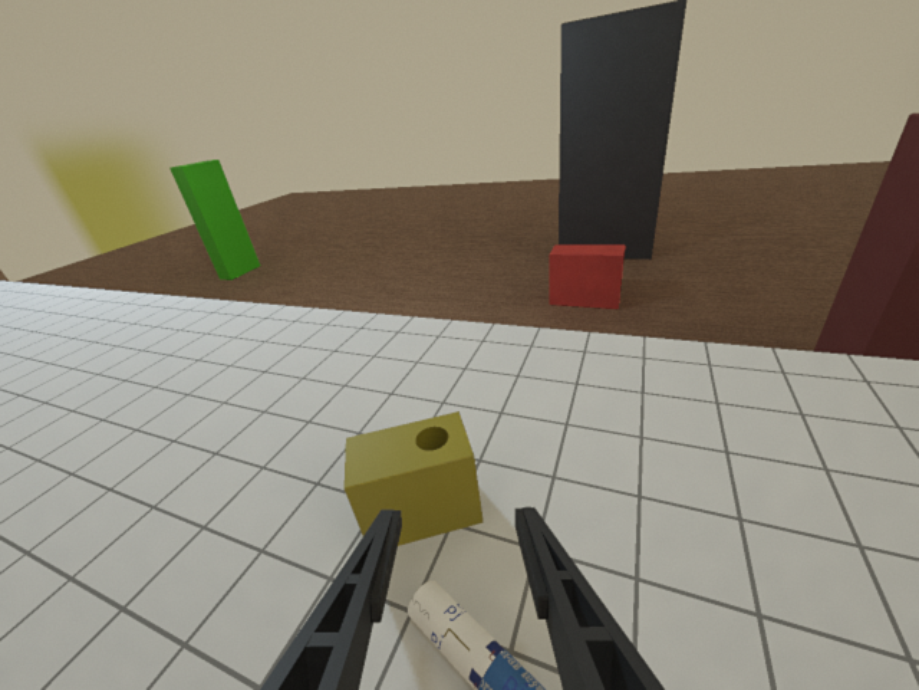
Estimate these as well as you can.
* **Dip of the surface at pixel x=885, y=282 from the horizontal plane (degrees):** 90
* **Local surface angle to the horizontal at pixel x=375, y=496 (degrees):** 90
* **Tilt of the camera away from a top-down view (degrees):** 59
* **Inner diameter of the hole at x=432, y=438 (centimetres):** 2
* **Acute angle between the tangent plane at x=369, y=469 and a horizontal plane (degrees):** 0
